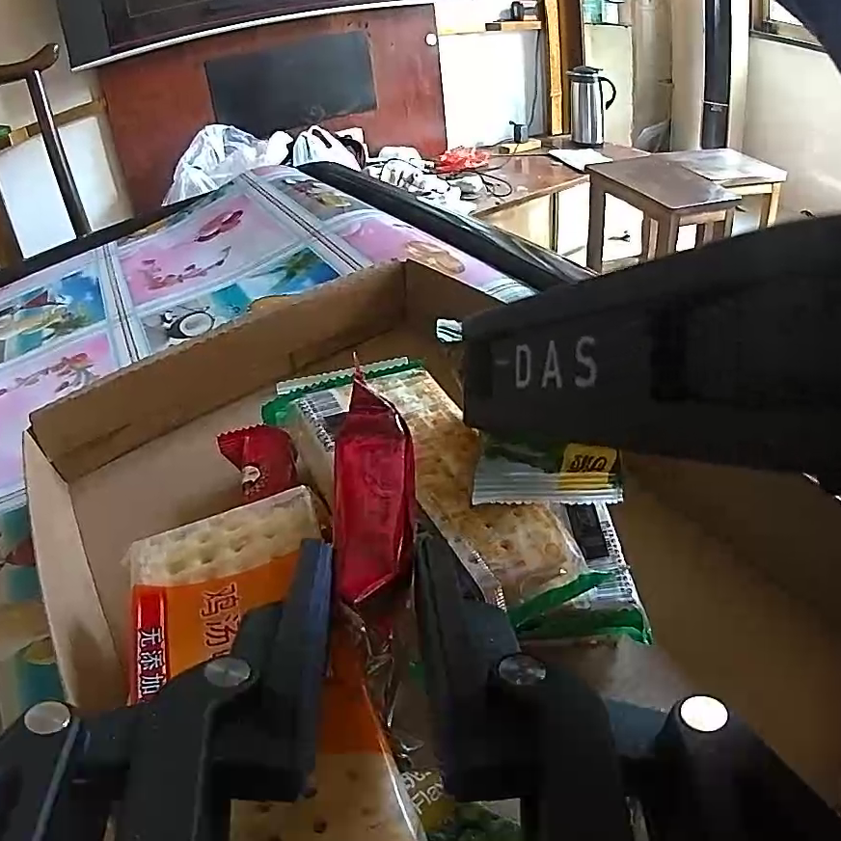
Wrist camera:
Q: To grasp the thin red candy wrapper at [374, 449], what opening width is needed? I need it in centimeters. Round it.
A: 2 centimeters, roughly.
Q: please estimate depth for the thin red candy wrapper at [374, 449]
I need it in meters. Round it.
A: The thin red candy wrapper at [374, 449] sits about 0.14 meters away.
